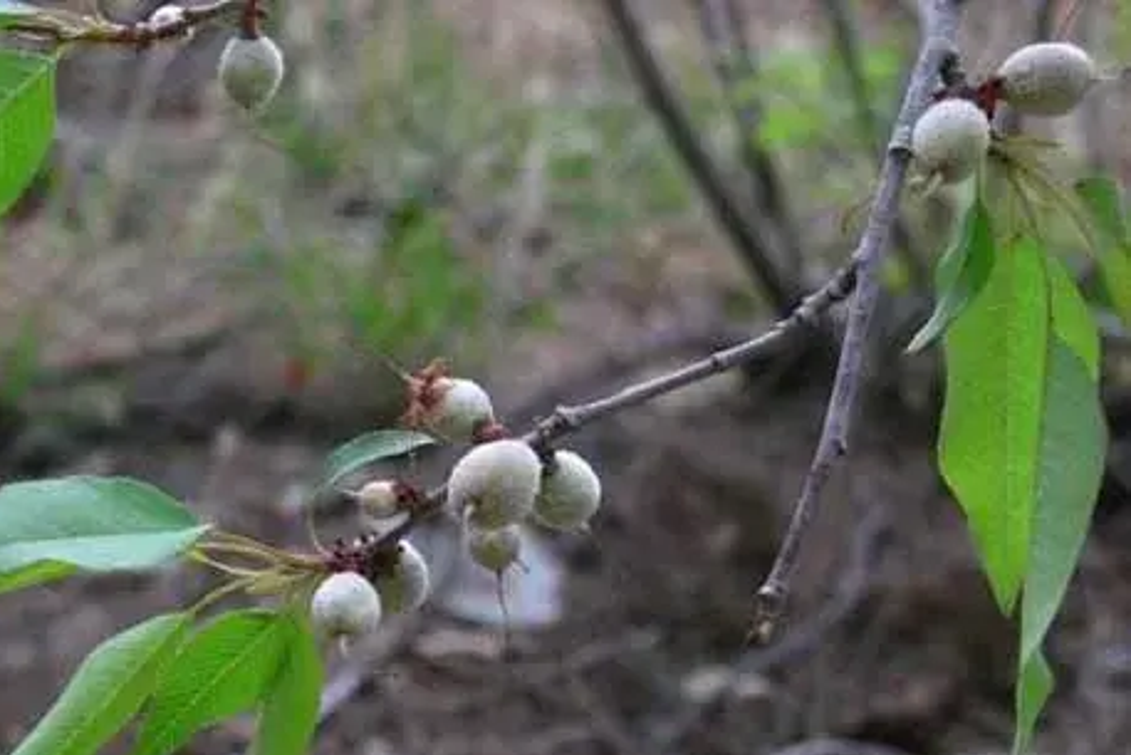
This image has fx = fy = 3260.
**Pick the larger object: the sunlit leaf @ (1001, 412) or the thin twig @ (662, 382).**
thin twig

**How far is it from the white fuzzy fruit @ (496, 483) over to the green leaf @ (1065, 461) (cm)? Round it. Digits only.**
11

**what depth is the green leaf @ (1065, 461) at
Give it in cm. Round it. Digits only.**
57

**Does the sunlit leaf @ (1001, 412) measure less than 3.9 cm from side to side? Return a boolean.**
true

